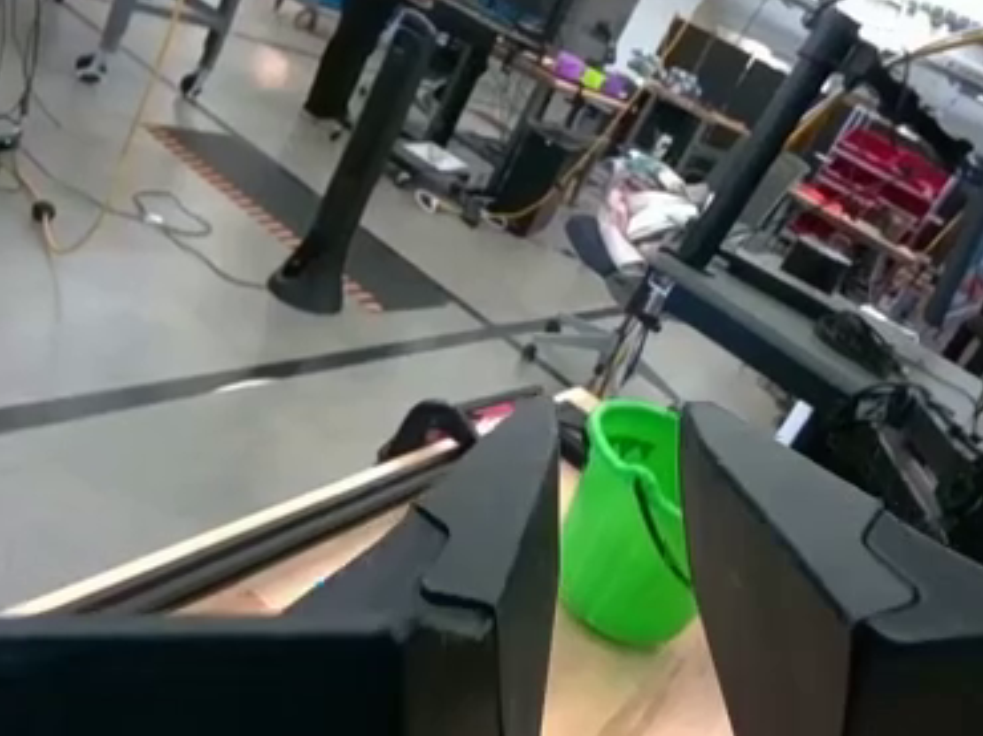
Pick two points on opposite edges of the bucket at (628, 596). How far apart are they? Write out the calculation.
Real size ≈ 18.2 cm
Edges: (628, 399), (628, 644)
Apparent size = 644 - 399 = 245 px
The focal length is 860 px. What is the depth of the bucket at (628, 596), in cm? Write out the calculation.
Depth = focal length * real size / apparent size = 860 * 18.2 / 245 = 63.9 cm
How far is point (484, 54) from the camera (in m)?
4.736
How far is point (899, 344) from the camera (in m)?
1.272
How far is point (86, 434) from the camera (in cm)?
183.7
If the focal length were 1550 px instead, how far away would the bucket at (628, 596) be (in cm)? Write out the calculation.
Depth = focal length * real size / apparent size = 1550 * 18.2 / 245 = 115.1 cm
